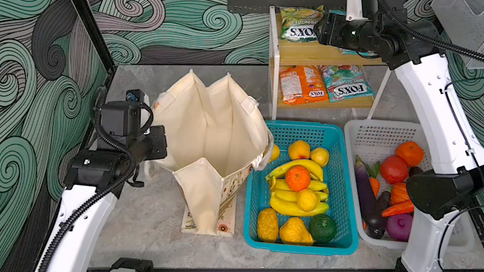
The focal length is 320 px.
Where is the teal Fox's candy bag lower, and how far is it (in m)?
(344, 83), 0.928 m
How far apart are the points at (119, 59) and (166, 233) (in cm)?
70.9
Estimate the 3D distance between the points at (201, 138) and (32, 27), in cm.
54.8
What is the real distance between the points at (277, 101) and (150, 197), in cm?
44.7
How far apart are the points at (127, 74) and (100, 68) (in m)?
0.104
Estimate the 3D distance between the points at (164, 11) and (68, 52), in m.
0.327
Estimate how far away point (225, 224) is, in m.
0.855
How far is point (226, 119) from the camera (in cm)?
98.4
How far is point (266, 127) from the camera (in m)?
0.885
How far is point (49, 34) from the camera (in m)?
0.915
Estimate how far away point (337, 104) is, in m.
0.911
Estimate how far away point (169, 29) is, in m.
1.158
